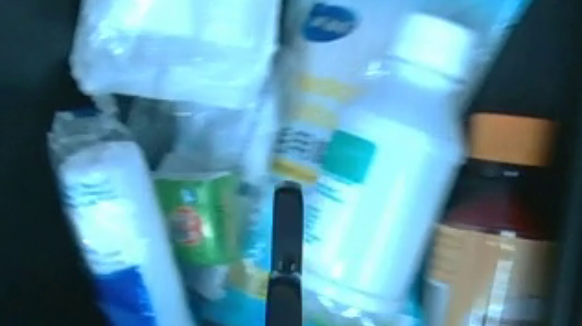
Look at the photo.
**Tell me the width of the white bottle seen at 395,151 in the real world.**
0.043 m

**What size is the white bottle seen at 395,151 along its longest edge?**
0.100 m

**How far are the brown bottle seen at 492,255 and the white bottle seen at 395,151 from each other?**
0.048 m

